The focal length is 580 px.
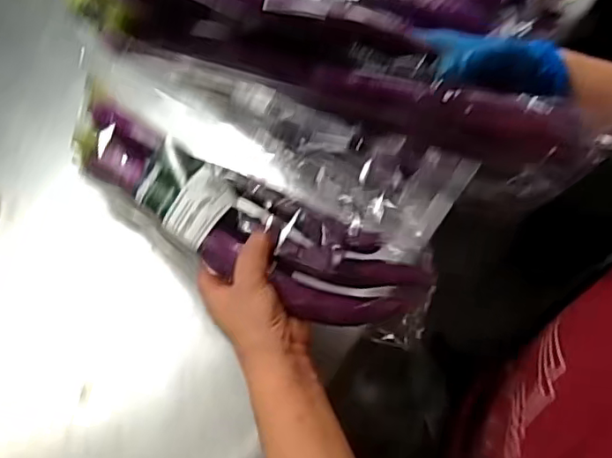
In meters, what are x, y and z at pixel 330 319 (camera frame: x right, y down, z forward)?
(0.019, 0.070, 0.447)

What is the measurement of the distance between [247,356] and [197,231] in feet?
0.359

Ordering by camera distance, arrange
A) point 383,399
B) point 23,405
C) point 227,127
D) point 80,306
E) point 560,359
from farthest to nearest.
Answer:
point 383,399
point 227,127
point 80,306
point 23,405
point 560,359

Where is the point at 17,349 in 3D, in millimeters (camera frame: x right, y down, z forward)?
(-282, 118, 566)

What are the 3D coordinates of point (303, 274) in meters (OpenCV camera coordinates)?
(-0.002, 0.036, 0.456)

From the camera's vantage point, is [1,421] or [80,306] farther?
[80,306]

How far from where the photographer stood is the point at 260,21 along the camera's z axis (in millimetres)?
353

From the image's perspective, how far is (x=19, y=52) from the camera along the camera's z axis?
0.682 metres

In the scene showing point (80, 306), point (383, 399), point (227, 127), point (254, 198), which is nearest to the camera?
point (254, 198)

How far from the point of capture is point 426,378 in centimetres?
124.3

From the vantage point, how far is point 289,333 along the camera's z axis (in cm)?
41.9

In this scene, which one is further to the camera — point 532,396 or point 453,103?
point 453,103

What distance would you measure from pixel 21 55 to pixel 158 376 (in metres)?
0.420

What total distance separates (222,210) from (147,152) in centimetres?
10.5

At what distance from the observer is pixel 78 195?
64.2 cm

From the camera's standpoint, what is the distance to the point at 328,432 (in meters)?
0.388

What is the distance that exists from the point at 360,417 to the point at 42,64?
0.860 m

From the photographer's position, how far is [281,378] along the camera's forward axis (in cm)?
40.2

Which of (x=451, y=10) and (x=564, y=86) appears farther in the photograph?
(x=451, y=10)

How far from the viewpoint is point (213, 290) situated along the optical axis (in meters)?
0.451

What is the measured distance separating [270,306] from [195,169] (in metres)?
0.130

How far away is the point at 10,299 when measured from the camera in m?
0.594

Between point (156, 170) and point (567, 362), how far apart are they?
332 millimetres
